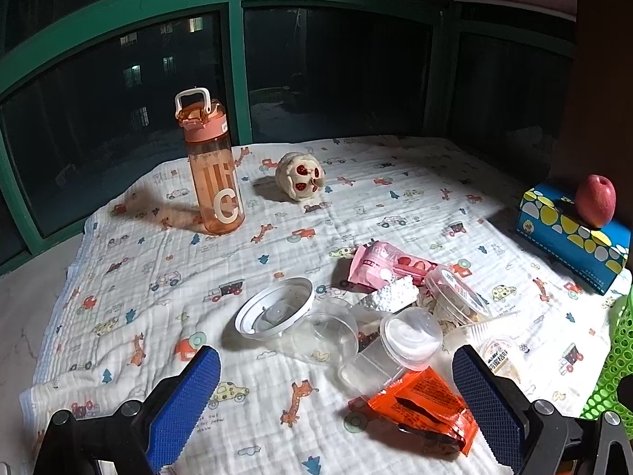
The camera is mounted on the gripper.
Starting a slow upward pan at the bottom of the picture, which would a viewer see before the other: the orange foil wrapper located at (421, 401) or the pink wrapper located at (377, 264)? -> The orange foil wrapper
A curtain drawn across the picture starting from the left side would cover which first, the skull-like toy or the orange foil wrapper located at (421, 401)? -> The skull-like toy
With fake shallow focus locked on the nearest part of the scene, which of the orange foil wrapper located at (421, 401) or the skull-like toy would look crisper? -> The orange foil wrapper
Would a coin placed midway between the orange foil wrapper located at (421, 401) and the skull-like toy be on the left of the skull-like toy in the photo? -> No
